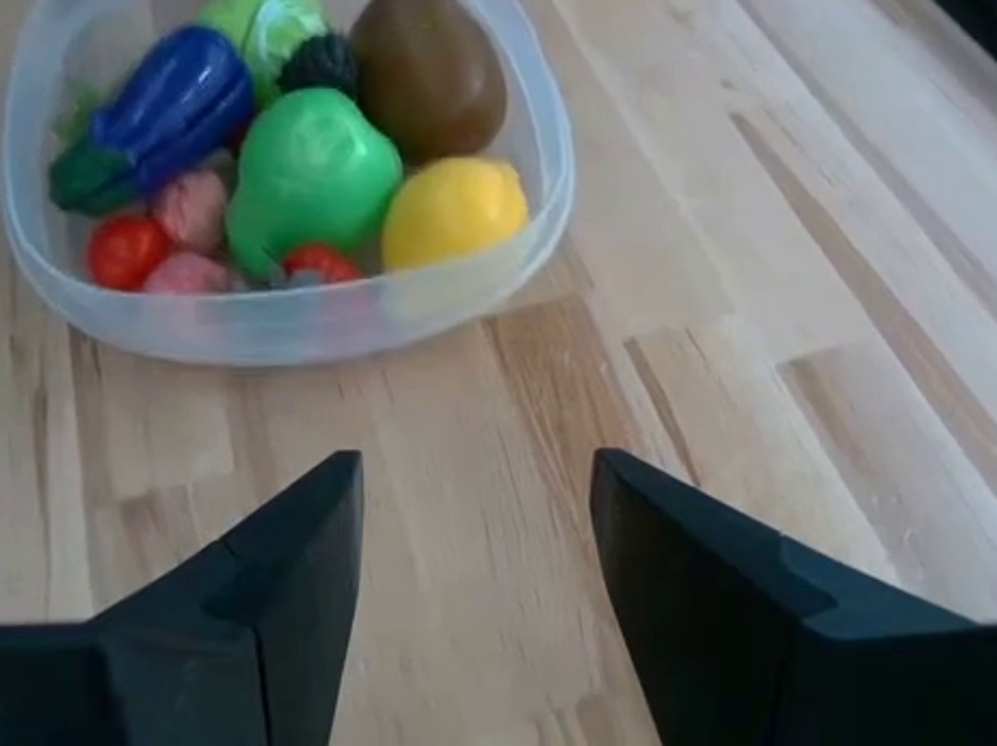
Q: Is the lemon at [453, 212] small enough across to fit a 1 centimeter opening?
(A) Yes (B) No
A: B
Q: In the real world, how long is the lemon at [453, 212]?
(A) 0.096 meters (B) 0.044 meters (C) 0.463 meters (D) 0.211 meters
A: B
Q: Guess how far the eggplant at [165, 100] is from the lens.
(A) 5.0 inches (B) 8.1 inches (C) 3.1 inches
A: B
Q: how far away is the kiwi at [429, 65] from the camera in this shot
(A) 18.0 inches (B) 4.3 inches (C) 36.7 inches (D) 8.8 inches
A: D
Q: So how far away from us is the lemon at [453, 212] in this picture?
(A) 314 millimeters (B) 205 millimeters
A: B
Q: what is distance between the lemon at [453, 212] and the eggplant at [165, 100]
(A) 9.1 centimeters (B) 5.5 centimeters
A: A
